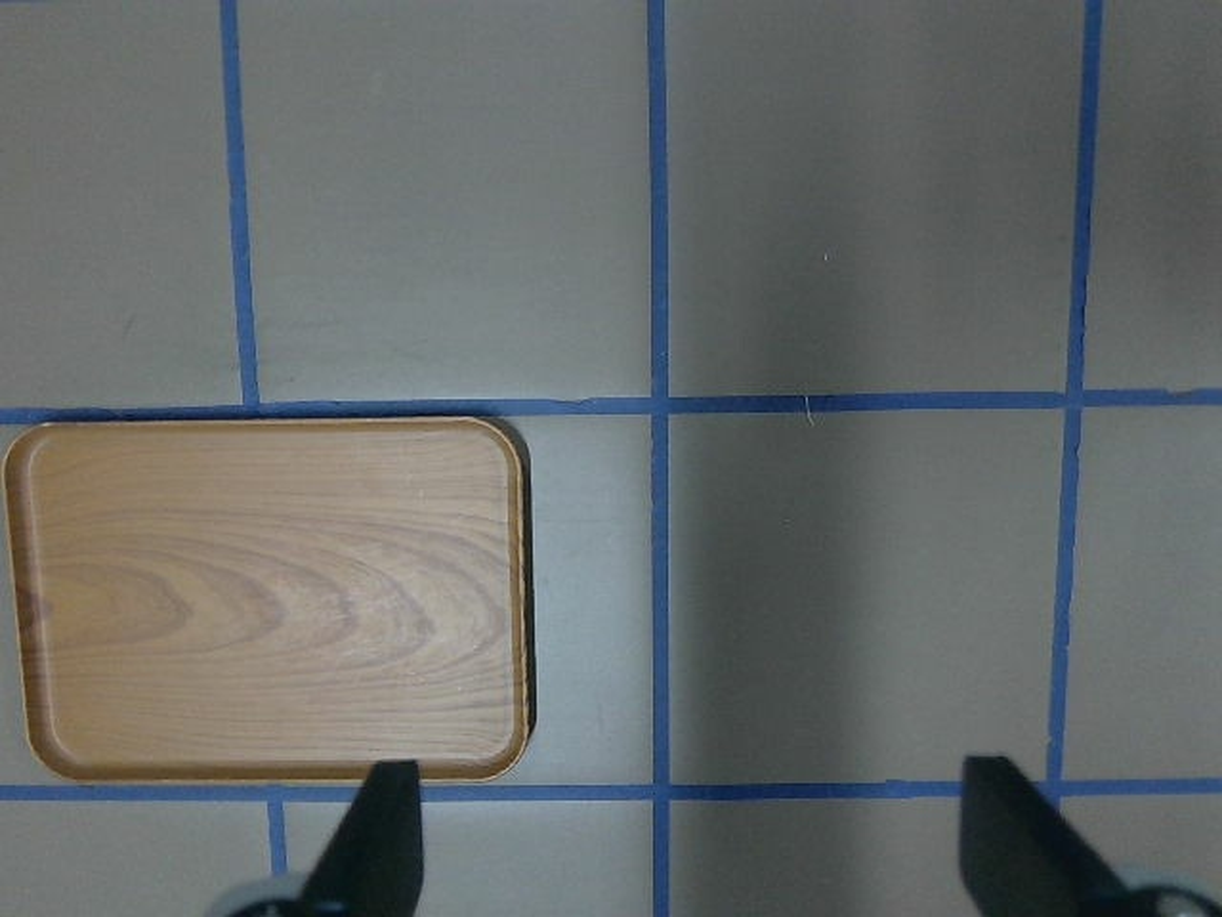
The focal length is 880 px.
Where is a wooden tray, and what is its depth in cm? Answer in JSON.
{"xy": [260, 600], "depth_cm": 53.9}
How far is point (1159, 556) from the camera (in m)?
0.53
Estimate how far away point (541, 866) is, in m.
0.56
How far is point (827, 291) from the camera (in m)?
0.52
